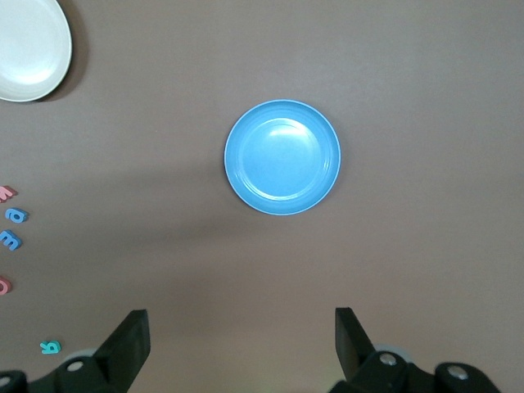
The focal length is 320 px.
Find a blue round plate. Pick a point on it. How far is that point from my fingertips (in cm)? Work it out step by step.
Where the fingertips would meet: pixel (242, 313), depth ≈ 16.4 cm
Blue round plate: pixel (282, 157), depth ≈ 55.8 cm
Forward = object depth − fingertip depth = 55.8 − 16.4 = 39.4 cm
Right of the fingertips ≈ 4.4 cm
Down from the fingertips ≈ -13.1 cm
Straight-line distance = √(forward² + right² + down²) = √(39.4² + 4.4² + (-13.1)²) = 41.8 cm
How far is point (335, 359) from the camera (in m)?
0.653
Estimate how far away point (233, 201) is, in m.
0.581
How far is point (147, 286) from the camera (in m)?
0.620
